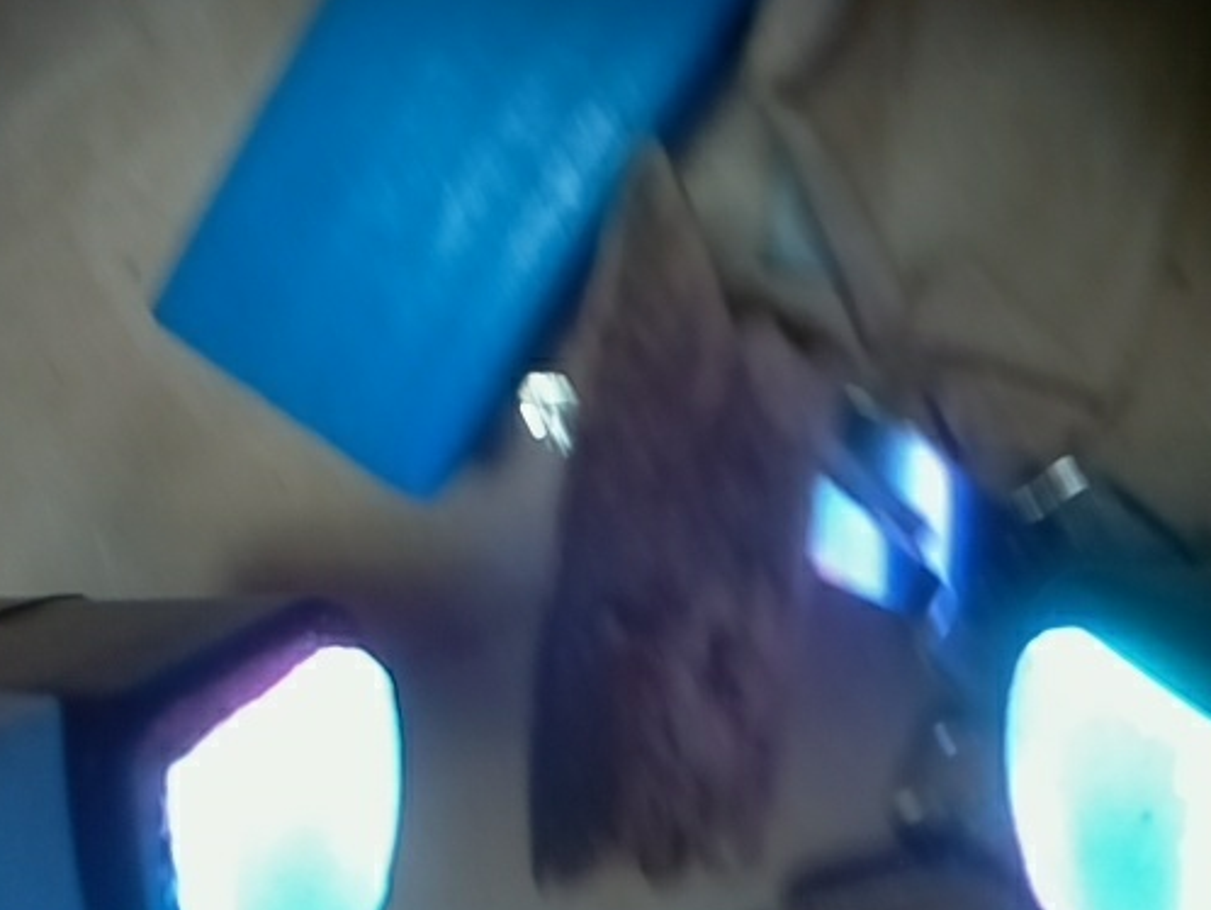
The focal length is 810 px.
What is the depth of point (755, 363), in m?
0.08
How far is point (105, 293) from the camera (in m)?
0.08
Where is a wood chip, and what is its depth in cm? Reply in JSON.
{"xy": [669, 599], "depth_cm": 8.2}
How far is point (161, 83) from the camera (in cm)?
8.0
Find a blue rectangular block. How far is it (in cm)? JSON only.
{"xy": [475, 115], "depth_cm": 7.3}
